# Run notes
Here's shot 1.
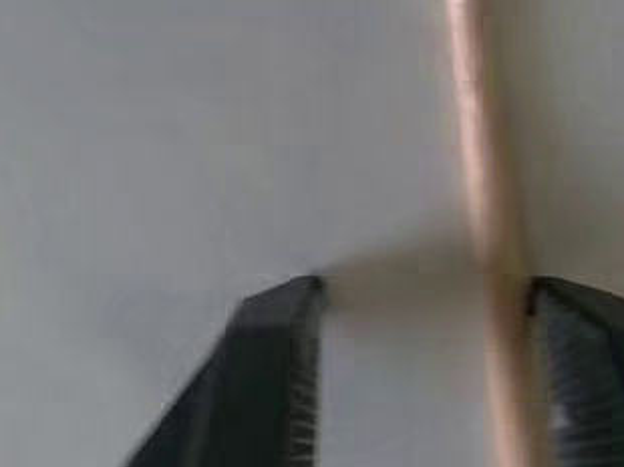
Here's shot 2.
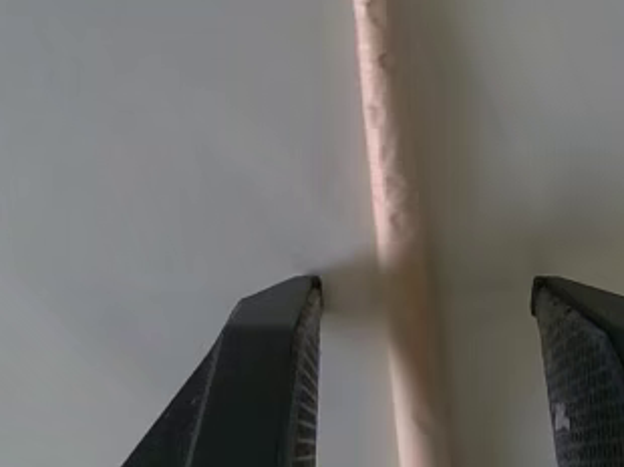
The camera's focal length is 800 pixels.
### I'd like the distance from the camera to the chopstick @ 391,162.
101 mm

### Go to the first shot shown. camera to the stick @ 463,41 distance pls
101 mm

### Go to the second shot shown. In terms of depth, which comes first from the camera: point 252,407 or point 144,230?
point 252,407

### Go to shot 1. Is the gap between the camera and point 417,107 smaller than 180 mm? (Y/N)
Y

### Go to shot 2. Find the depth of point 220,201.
102 mm

